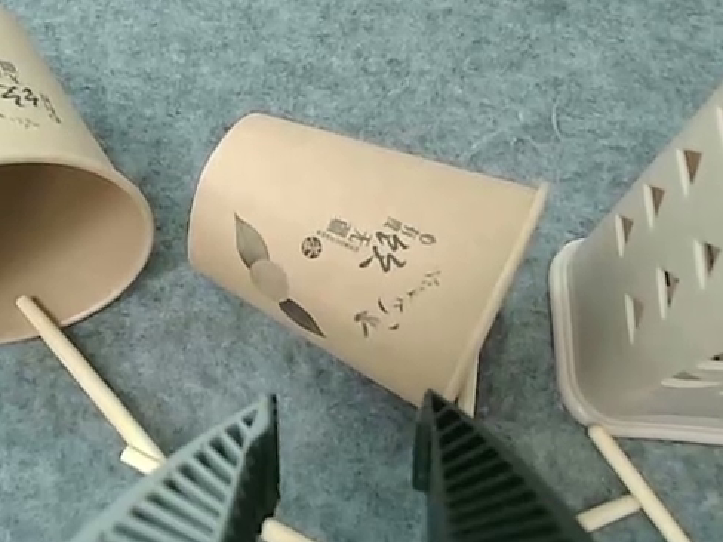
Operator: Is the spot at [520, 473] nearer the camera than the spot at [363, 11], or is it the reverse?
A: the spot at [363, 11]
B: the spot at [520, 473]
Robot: B
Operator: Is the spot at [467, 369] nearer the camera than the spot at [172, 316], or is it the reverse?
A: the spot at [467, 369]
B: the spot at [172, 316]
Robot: A
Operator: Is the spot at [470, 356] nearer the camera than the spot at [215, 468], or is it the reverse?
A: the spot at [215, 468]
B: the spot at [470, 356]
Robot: A
